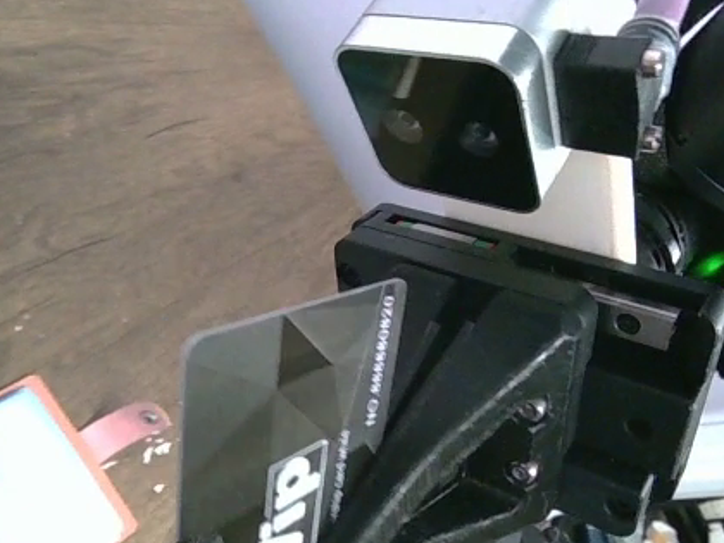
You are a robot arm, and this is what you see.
Operator: At what distance from the camera does the point at (321, 49) appear? In inches, please. Just the number.
Robot: 29.3
Operator: Can you see whether the point at (64, 174) or the point at (719, 323) is farther from the camera?
Robot: point at (64, 174)
Operator: Estimate depth: the point at (699, 409). In inches, please. Just the number.
Robot: 6.5
Operator: Compare the point at (395, 216) with the point at (461, 97): which one is closer to the camera?
Robot: point at (461, 97)
Operator: Can you tell how far the point at (611, 107) is from the camera? In inches, please. Just the number.
Robot: 5.0
Operator: In three-dimensional space, how far apart are the point at (461, 97) and the point at (699, 409)? In inches, please. Just the number.
Robot: 3.9
